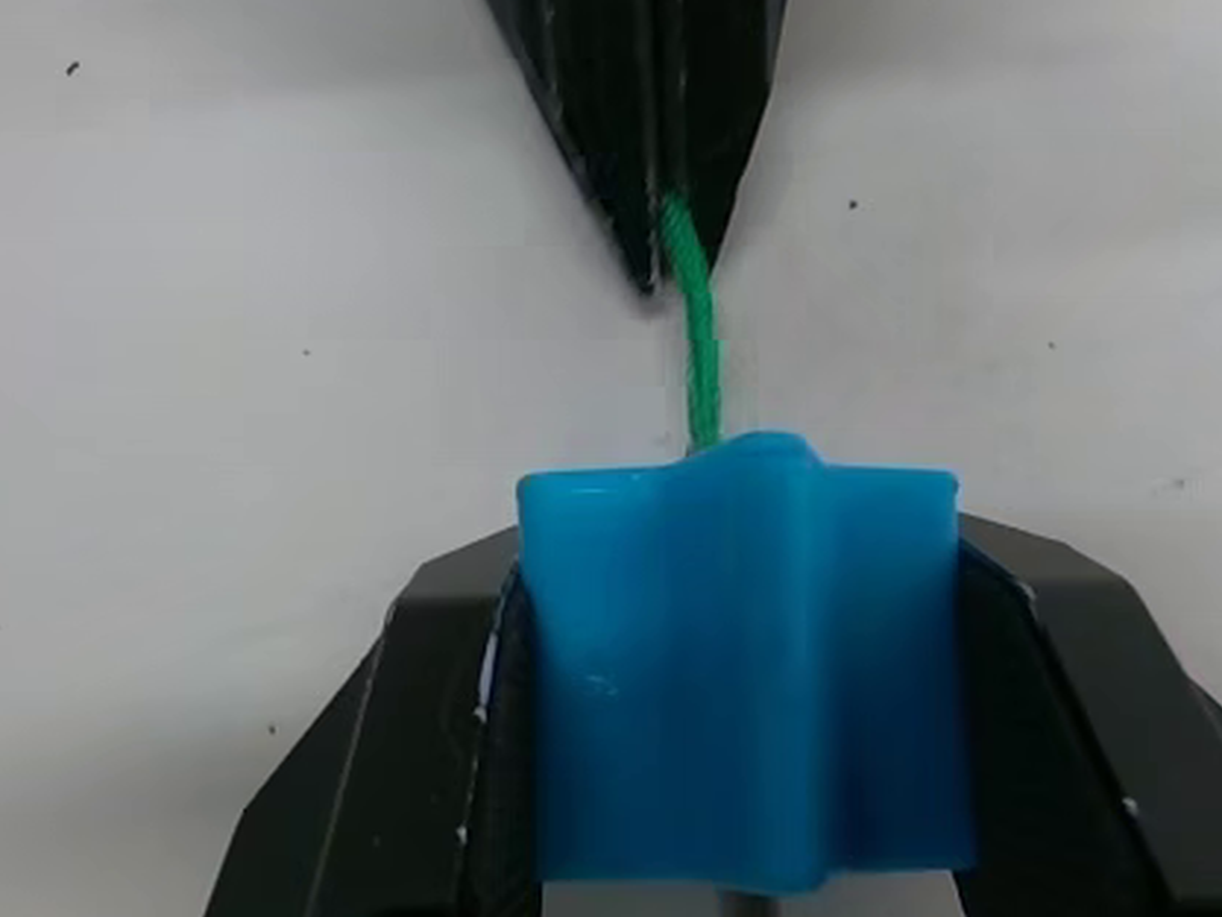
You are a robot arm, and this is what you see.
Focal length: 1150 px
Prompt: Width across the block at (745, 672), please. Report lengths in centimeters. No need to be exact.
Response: Maybe 3 cm.

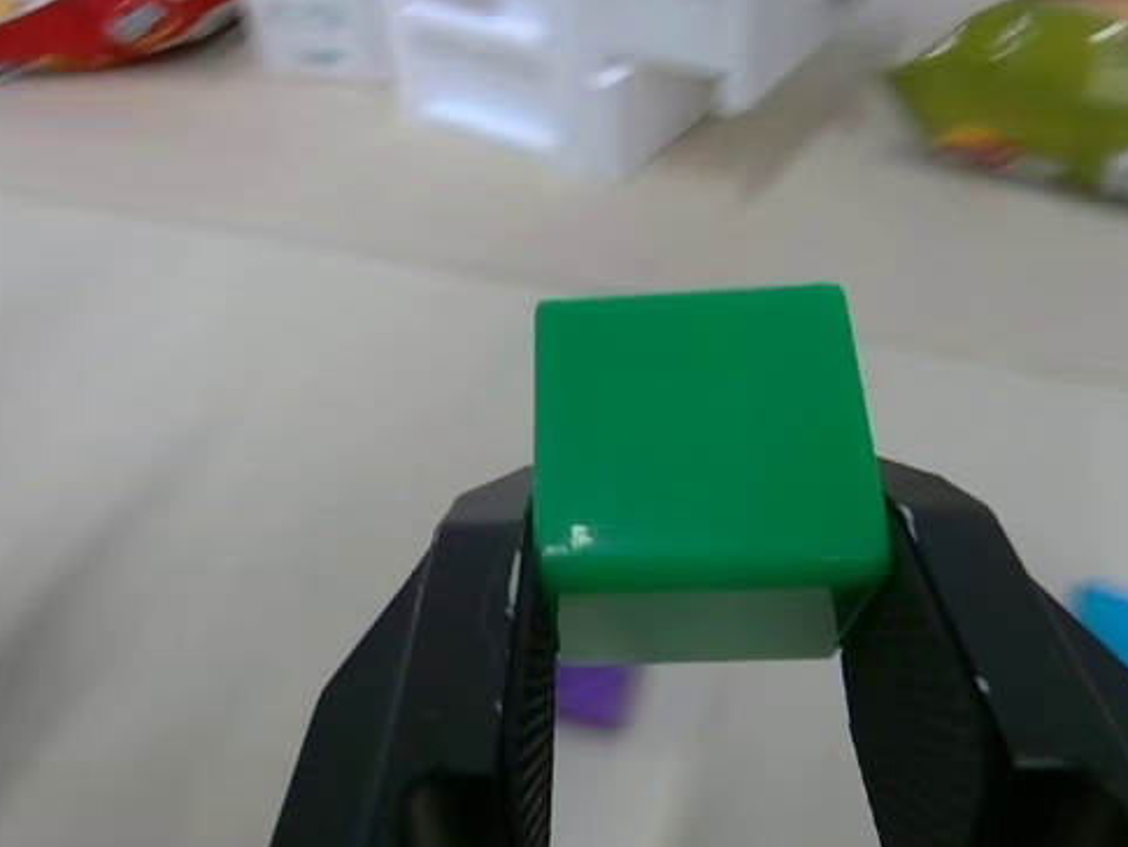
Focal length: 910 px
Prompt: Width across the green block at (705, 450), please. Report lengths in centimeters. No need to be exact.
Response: Maybe 3 cm.

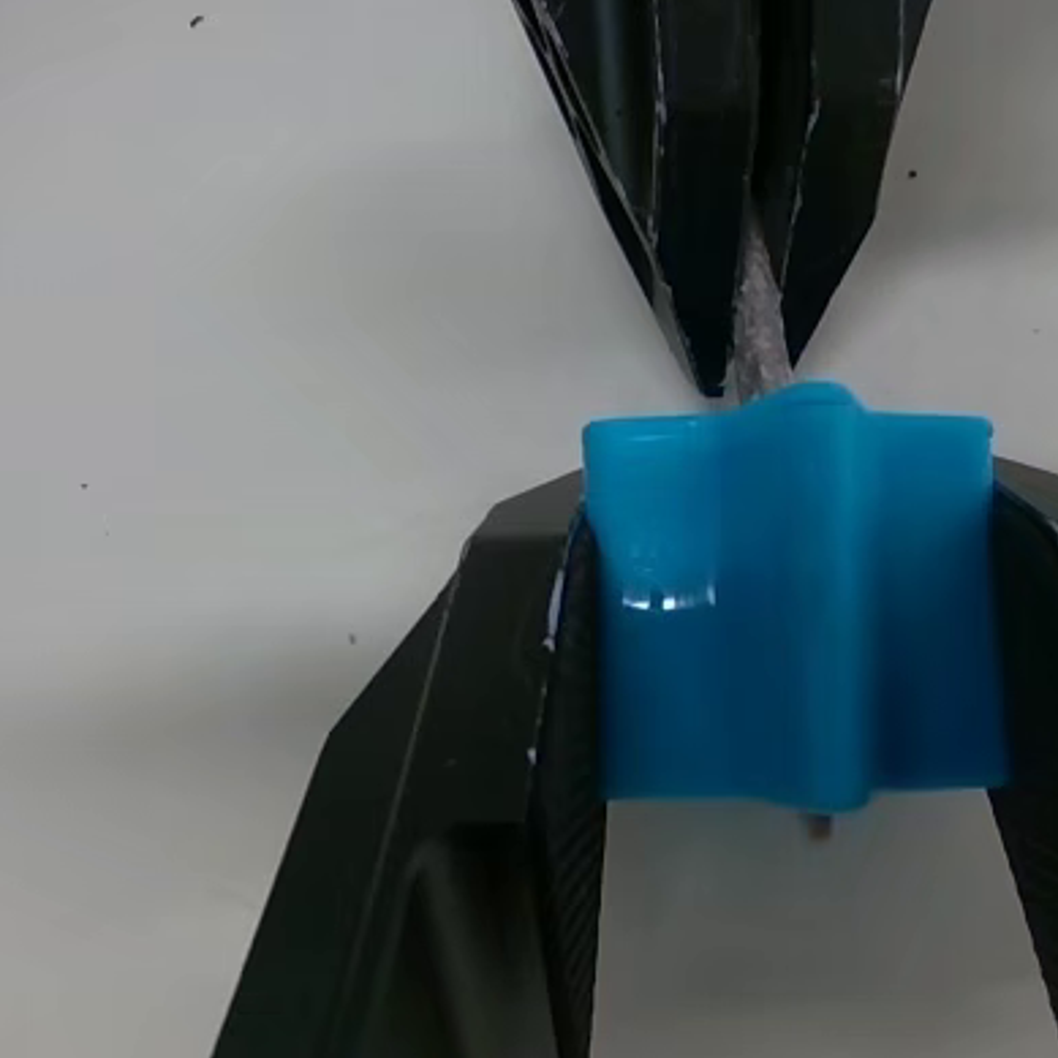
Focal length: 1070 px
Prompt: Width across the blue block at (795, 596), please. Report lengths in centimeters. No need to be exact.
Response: Maybe 3 cm.

